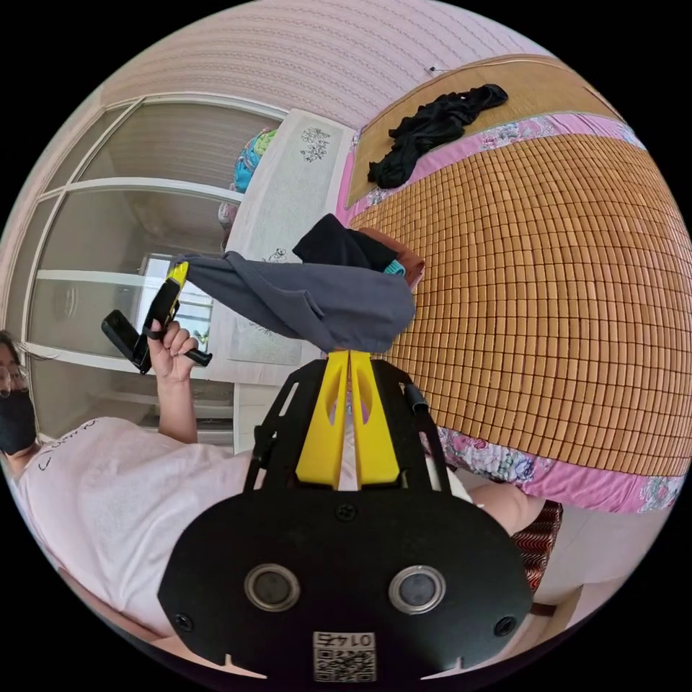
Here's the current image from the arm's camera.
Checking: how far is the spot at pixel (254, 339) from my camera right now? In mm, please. 757
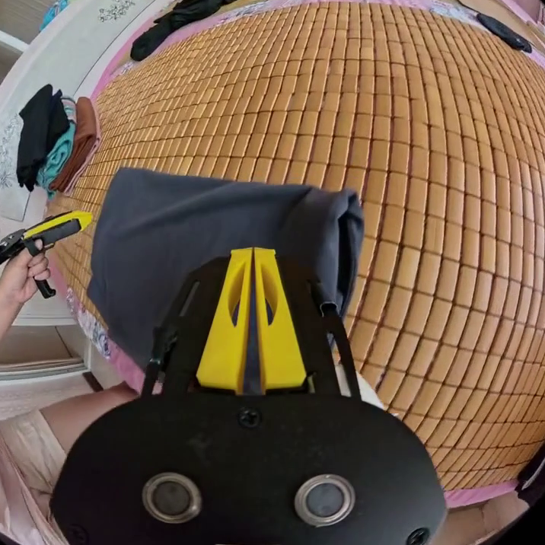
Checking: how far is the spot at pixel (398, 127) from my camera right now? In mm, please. 167
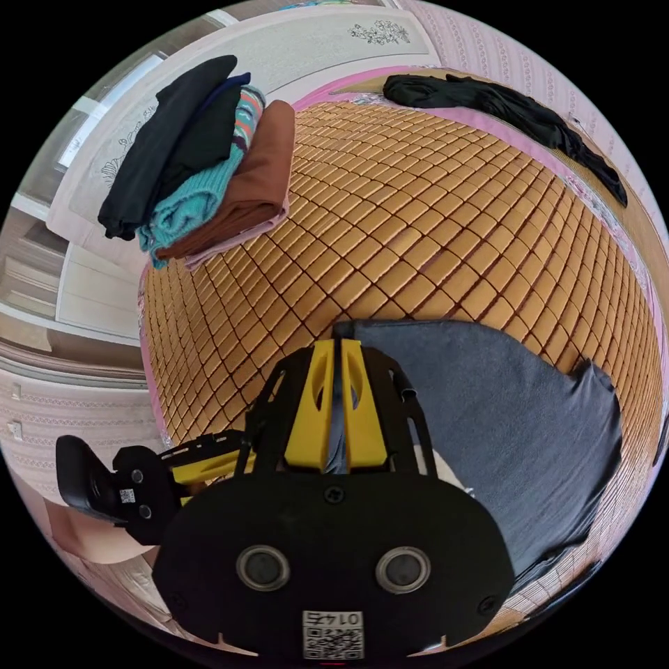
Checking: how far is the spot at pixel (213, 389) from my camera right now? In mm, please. 238
